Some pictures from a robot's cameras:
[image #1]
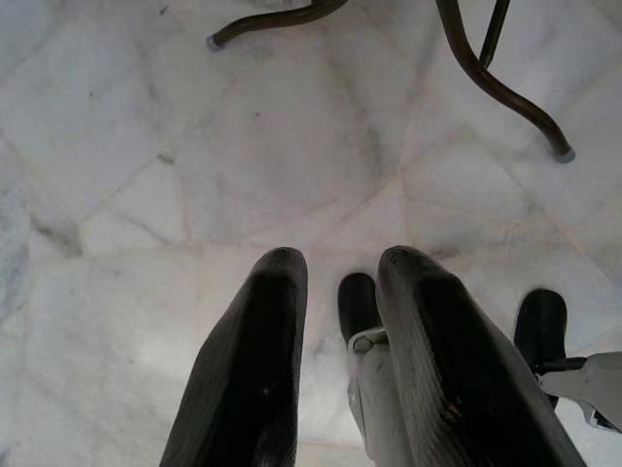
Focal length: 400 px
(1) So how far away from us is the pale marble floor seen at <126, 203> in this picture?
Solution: Around 69.1 cm.
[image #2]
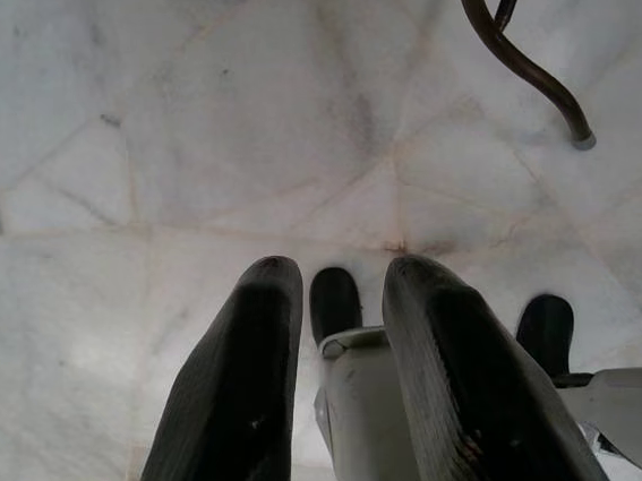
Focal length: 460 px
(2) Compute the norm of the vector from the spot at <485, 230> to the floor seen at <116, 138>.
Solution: Around 54.4 cm.
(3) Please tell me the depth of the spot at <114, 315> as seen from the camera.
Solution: Around 64.6 cm.
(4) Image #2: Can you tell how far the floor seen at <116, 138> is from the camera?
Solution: Around 65.2 cm.
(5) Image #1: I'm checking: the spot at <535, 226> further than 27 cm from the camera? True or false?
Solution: True.
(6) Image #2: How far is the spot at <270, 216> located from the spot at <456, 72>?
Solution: Around 33.7 cm.
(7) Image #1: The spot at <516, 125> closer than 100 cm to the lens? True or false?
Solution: True.
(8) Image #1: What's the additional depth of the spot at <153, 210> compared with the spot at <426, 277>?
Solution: Around 60.9 cm.
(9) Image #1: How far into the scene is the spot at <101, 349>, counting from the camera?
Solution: Around 67.7 cm.
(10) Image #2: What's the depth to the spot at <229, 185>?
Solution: Around 65.0 cm.
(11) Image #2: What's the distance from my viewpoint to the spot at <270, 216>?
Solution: Around 65.0 cm.
